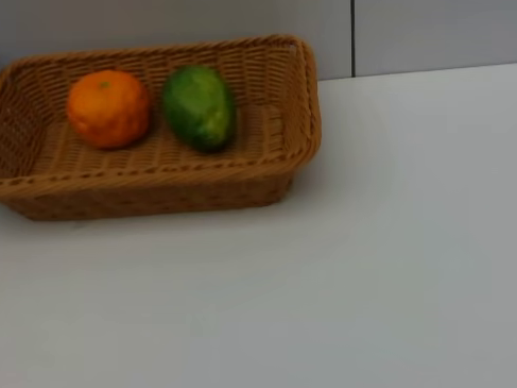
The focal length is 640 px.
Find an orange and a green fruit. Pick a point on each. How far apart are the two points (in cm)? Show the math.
Orange: pixel (109, 102), depth ≈ 57.0 cm
Green fruit: pixel (199, 107), depth ≈ 55.5 cm
Offset across the image ≈ 8.1 cm
Depth offset = 57.0 - 55.5 = 1.5 cm
Total distance = sqrt(offset across the image^2 + depth offset^2) = sqrt(8.1^2 + 1.5^2) = 8.2 cm
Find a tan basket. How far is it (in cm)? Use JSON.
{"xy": [22, 158], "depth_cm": 58.7}
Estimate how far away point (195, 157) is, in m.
0.589
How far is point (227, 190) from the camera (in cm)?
50.4
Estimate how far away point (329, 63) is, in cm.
65.3
